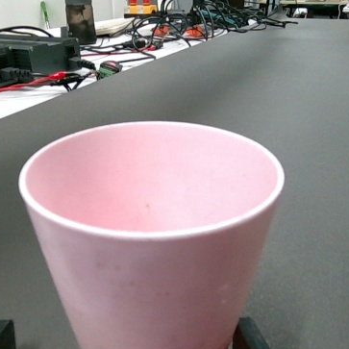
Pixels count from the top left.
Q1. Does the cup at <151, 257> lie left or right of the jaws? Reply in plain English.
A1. In the photo, the cup at <151, 257> is found to the right of the gripper.

